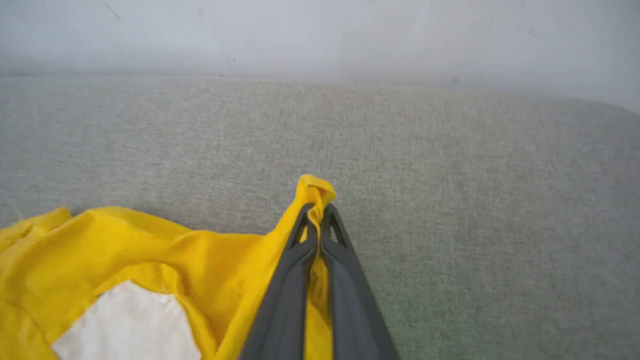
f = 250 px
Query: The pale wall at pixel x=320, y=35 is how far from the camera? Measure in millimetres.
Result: From where the picture was taken, the pale wall at pixel x=320, y=35 is about 256 millimetres away.
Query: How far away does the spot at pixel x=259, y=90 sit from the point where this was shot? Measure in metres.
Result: The spot at pixel x=259, y=90 is at a depth of 0.209 metres.
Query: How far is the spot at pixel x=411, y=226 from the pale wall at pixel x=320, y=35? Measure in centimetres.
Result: Measured in 3D, the distance from the spot at pixel x=411, y=226 to the pale wall at pixel x=320, y=35 is 21.6 centimetres.
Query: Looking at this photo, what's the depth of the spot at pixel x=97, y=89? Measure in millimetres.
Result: Looking through the camera, the spot at pixel x=97, y=89 is about 219 millimetres away.
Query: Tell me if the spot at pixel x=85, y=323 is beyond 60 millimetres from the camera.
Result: yes
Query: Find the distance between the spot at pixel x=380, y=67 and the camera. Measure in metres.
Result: The depth of the spot at pixel x=380, y=67 is 0.282 metres.
